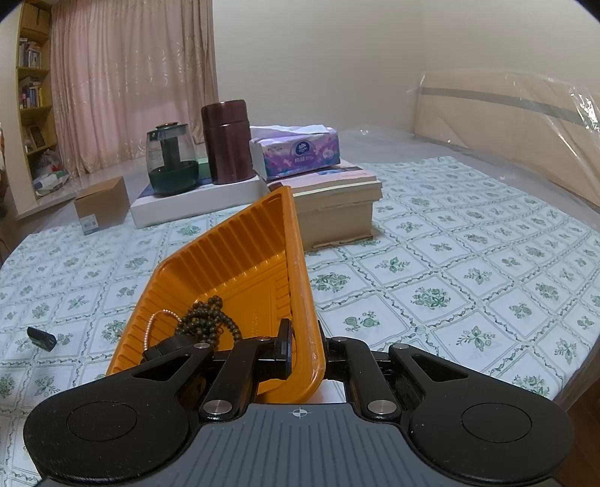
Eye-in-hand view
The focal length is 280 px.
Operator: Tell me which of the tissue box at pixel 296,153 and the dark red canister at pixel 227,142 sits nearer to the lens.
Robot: The tissue box, by the look of it.
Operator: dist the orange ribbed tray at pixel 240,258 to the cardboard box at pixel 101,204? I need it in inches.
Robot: Estimated: 20.3 inches.
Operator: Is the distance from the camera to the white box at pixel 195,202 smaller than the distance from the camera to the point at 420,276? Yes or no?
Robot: No.
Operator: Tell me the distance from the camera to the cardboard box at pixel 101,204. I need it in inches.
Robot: Close to 22.8 inches.
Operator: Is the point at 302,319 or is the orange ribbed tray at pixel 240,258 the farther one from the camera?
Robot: The orange ribbed tray at pixel 240,258, it's more distant.
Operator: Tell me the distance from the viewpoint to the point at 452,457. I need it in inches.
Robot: 1.5 inches.
